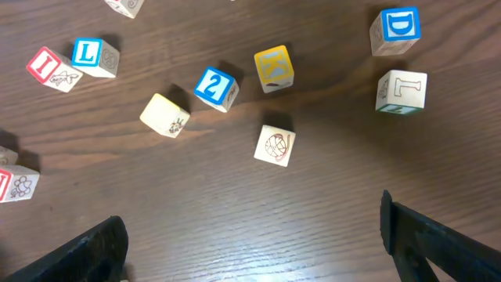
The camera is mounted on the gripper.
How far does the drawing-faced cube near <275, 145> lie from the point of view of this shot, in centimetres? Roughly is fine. around 22cm
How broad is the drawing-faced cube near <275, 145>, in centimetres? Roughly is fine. around 3cm
